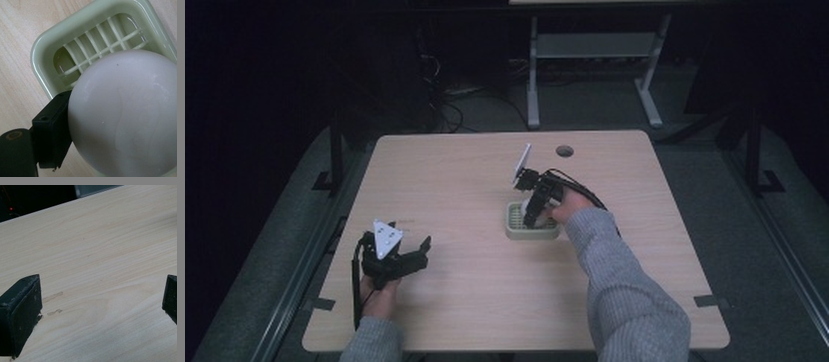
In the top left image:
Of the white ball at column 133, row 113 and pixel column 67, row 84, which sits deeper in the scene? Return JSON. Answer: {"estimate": "pixel column 67, row 84"}
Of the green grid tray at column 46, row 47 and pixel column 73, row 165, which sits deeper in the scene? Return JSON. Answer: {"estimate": "pixel column 73, row 165"}
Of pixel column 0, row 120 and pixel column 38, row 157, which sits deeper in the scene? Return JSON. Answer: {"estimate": "pixel column 0, row 120"}
